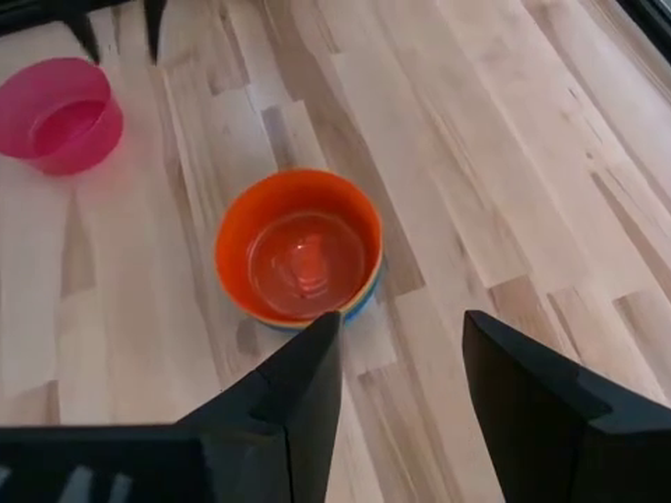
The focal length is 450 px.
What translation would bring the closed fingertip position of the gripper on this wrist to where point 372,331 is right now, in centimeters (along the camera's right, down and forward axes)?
(1.3, 4.6, 25.8)

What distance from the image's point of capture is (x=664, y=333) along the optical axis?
338 mm

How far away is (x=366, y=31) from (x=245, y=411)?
51.3 centimetres

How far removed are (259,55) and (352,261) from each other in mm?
281

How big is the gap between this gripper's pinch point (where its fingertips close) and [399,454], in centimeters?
25.7

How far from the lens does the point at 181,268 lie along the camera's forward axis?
0.407 m

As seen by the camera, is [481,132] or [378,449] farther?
[481,132]

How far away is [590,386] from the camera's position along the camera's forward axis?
0.213 ft

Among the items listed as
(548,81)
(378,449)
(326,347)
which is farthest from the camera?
(548,81)

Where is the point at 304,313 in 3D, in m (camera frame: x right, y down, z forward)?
(-0.023, 0.048, 0.350)

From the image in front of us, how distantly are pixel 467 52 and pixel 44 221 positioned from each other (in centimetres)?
45.4

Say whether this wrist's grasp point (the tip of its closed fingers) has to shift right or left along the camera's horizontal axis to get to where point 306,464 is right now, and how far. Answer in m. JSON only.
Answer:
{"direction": "left", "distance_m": 0.022}

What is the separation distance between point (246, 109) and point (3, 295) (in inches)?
10.98

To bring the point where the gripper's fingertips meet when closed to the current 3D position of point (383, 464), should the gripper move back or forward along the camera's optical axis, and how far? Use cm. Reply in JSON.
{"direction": "forward", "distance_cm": 21.8}

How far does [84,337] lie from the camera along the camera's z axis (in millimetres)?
391

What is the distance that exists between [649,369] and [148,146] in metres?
0.488

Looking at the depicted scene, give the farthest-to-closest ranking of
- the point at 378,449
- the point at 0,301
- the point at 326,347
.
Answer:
the point at 0,301 → the point at 378,449 → the point at 326,347

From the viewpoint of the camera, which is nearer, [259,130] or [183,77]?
[259,130]

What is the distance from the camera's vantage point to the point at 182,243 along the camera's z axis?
41.8cm

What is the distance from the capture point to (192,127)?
1.544ft

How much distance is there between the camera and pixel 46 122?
49.2 centimetres

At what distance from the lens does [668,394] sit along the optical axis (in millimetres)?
320

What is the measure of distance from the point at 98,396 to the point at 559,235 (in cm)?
40.3

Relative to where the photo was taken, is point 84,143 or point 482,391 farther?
point 84,143

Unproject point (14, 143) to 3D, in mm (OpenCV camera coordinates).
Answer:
(-311, -105, 459)

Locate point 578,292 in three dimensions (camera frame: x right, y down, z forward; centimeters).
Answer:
(19.9, 3.4, 35.9)

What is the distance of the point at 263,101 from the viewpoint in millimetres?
474
